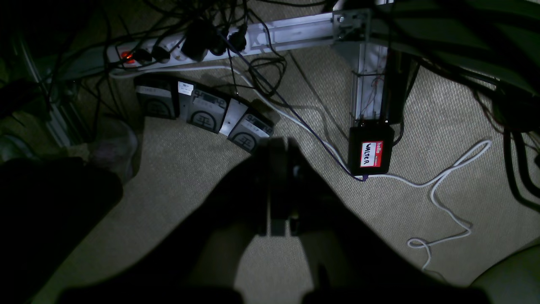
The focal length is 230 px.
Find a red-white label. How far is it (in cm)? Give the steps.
Location: (372, 147)
Edge pixels: (361, 153), (382, 154)
Span in the image = √((382 − 361)² + (154 − 153)²) = 21 px
Physical span ≈ 5.5 cm
Depth = focal length × physical span ÷ span in the image = 230 × 5.5 ÷ 21 = 60.2 cm
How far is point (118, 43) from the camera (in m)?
0.513
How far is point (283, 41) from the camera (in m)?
0.498
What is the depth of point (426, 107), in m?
0.647
